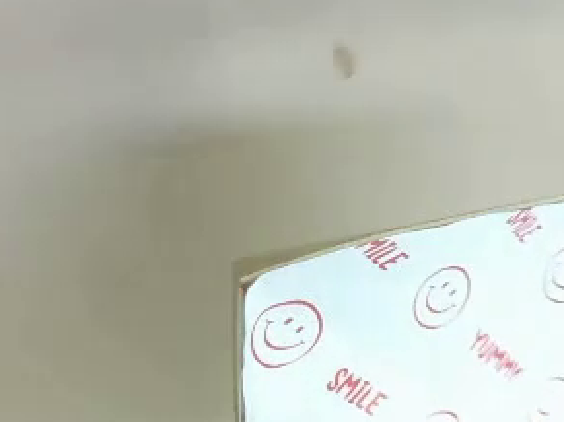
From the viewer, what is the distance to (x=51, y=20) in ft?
1.036

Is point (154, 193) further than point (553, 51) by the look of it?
No

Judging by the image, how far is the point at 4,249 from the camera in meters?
0.325

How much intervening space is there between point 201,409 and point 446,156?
190 mm

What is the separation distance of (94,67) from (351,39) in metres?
0.129

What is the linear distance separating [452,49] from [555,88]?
0.236 ft

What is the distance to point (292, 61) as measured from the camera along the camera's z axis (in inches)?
13.74

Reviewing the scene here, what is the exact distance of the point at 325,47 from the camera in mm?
352

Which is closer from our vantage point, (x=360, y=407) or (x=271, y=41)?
(x=360, y=407)

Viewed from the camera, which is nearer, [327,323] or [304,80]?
[327,323]

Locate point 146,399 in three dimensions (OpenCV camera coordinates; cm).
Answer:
(-7.0, 9.8, 35.4)

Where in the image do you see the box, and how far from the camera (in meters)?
(467, 376), 0.172 meters

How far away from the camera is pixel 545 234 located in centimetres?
17.2

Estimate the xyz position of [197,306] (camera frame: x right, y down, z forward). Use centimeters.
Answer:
(-4.3, 4.8, 35.4)

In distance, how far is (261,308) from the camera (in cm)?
14.4

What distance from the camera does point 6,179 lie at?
0.321 meters

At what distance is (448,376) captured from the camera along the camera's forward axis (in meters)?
0.169

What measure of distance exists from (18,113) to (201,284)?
0.408 ft
